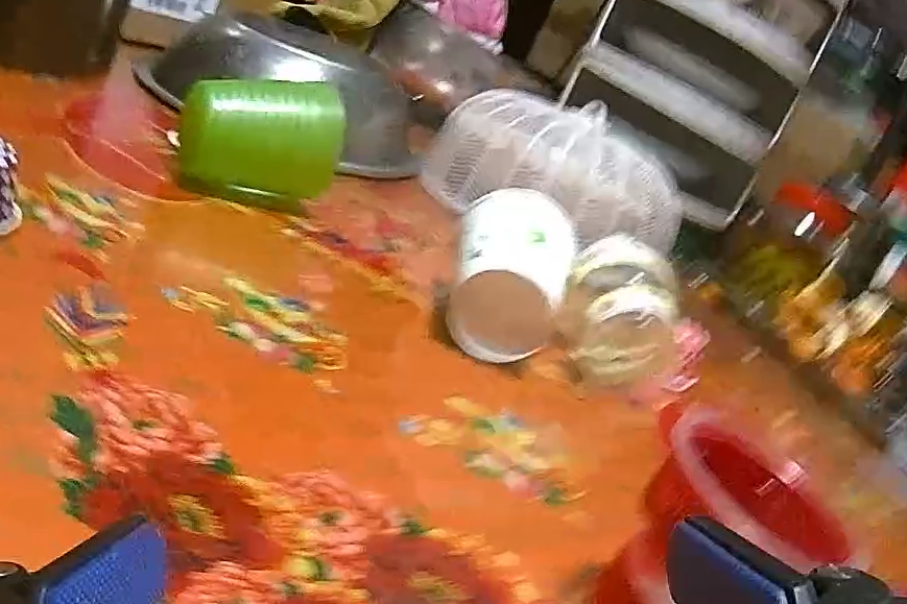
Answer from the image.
Prompt: Tap the white paper cup seen at <517, 251> on its side nearest the green cup seen at <267, 139>. Does it scoot right or left as the camera sees it?
Response: right

Prompt: If someone pokes the right side of the white paper cup seen at <517, 251> from the camera's perspective, does it slide closer or farther with respect to the green cup seen at <267, 139>?
Response: closer

Prompt: If this photo were turned upside down, which would then appear lower in it: the green cup seen at <267, 139> or the white paper cup seen at <517, 251>?
Response: the green cup

